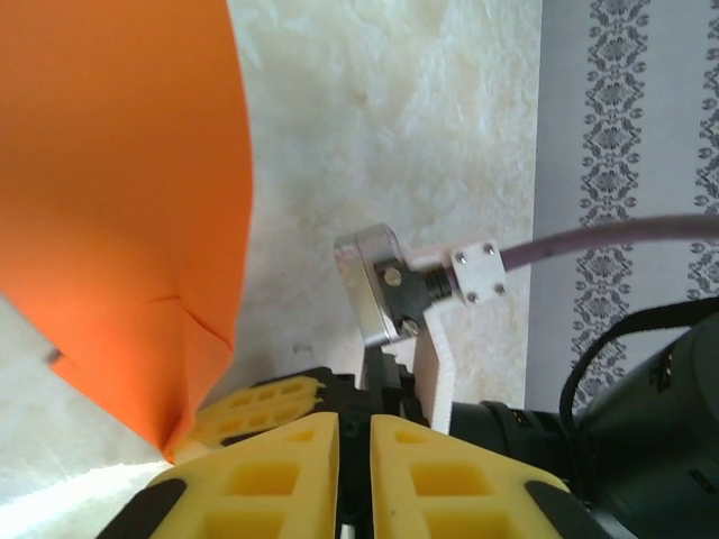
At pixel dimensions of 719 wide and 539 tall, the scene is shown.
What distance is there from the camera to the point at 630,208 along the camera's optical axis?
60.0 cm

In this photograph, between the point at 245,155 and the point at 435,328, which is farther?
the point at 245,155

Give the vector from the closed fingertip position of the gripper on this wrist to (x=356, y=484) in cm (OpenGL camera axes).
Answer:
(0.1, -3.4, -4.8)

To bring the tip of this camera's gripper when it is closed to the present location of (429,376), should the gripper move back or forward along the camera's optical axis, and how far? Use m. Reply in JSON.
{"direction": "forward", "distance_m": 0.062}

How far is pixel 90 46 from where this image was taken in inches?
5.73

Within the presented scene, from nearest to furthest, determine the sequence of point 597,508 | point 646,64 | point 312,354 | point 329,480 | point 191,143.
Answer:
point 329,480
point 597,508
point 191,143
point 312,354
point 646,64

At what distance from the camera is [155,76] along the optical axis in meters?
0.164

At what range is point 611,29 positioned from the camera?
1.959 ft

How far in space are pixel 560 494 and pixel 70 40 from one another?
179 mm

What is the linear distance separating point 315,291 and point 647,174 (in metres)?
0.556

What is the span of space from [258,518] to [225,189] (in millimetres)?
157

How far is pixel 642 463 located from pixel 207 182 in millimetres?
180

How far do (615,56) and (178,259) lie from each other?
0.668 meters

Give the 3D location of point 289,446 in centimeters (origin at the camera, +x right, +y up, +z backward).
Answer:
(-1.1, -2.9, -7.4)

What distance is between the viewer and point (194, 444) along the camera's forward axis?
155 mm

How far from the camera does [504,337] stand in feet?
1.691

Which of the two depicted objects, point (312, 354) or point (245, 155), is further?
point (312, 354)

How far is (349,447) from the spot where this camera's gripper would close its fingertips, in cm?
5.6

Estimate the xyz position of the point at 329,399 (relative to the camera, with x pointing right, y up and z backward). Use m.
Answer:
(-0.008, -0.045, -0.159)

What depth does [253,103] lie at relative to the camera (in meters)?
0.205

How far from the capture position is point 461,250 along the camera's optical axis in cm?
13.6

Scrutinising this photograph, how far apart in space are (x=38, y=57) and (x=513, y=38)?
18.75 inches

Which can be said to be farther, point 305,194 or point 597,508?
point 305,194

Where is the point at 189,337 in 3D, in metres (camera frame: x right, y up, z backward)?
(-0.068, -0.027, -0.183)

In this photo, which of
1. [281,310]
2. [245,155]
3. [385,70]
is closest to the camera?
[245,155]

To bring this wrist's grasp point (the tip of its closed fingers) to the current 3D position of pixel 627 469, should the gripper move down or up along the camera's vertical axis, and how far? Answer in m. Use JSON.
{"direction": "down", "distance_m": 0.024}

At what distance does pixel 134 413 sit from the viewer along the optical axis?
6.57 inches
